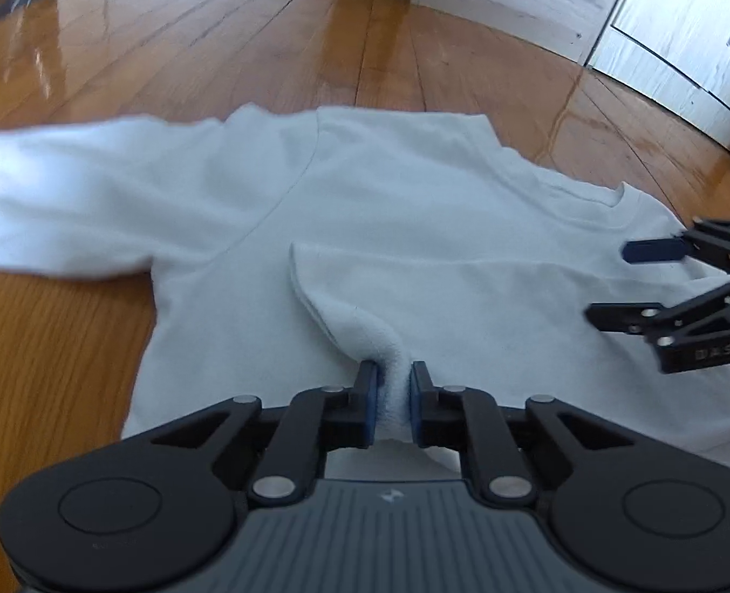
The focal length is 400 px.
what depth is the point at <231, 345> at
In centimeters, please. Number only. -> 17.1
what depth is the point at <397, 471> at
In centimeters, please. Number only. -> 15.4
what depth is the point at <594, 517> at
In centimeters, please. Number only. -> 4.8
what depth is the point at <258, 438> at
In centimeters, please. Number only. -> 8.7
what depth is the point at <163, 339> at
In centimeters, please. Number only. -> 16.6
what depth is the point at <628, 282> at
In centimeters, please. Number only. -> 24.0
